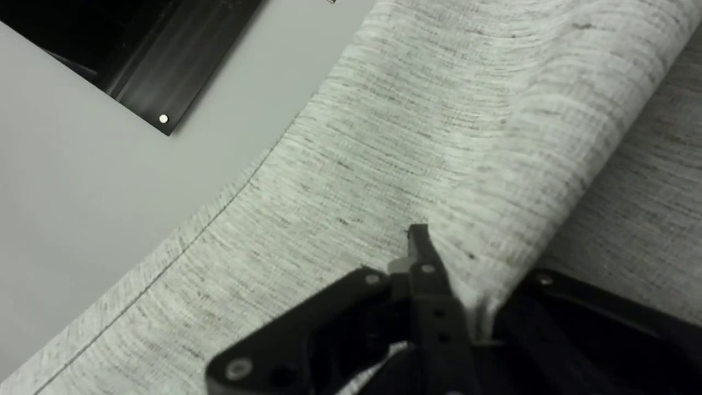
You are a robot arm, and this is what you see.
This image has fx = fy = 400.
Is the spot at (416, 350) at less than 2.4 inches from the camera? no
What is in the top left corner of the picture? It is a dark, shiny, flat panel-like object with a small light dot near its corner.
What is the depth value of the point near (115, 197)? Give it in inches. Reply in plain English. Seen from the camera, the point near (115, 197) lies at a depth of 45.0 inches.
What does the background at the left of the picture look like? It is a plain, smooth, pale grey surface.
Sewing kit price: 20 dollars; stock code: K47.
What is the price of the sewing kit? The sewing kit costs 20 dollars.
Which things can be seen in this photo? A light grey fabric, a dark flat panel, a plain pale surface and a black gripper are in view.
